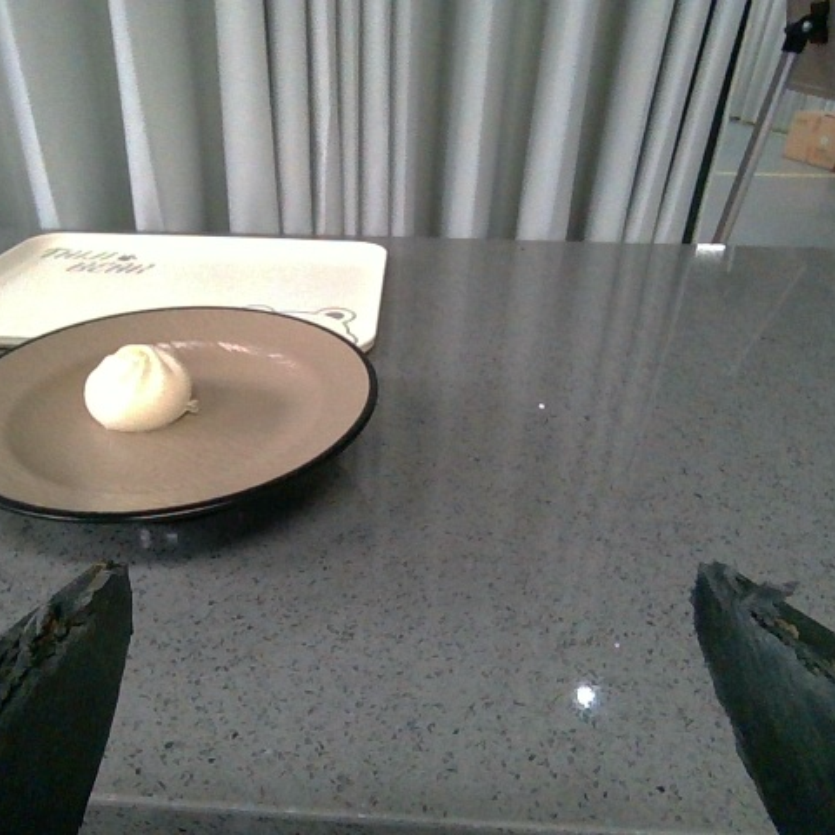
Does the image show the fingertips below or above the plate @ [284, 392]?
below

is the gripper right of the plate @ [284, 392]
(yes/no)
yes

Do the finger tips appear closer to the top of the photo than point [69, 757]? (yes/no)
yes

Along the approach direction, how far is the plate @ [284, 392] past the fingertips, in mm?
289 millimetres

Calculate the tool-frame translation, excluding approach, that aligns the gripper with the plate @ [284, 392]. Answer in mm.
left by 43 millimetres / down by 118 millimetres

